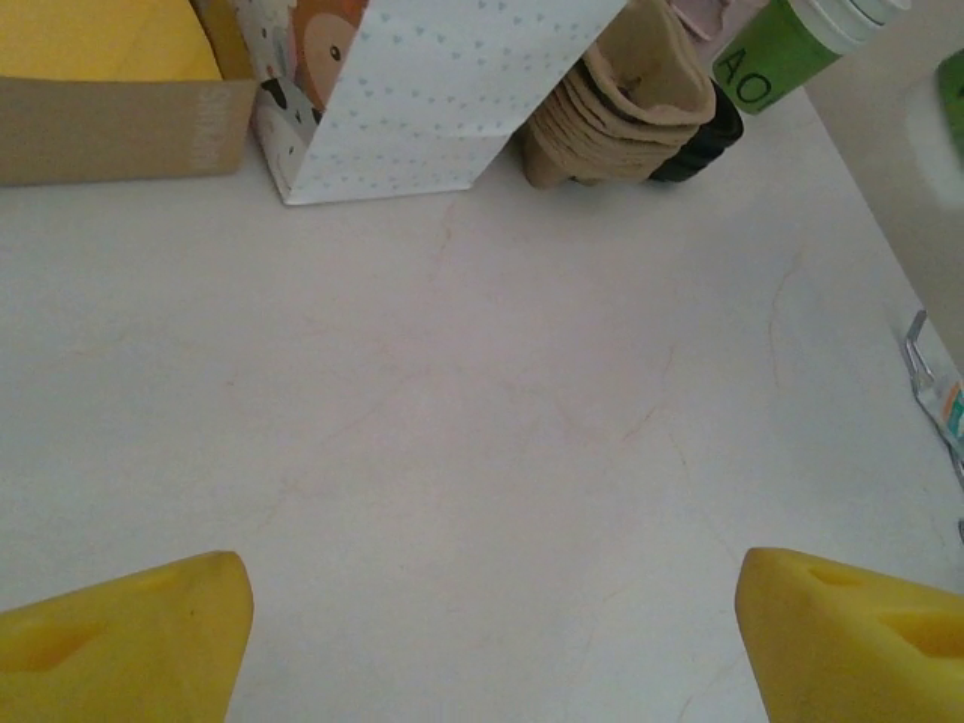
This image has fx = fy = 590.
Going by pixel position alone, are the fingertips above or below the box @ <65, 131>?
below
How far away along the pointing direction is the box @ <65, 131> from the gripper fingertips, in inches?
6.0
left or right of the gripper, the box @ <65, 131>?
left
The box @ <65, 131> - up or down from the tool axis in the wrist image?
up
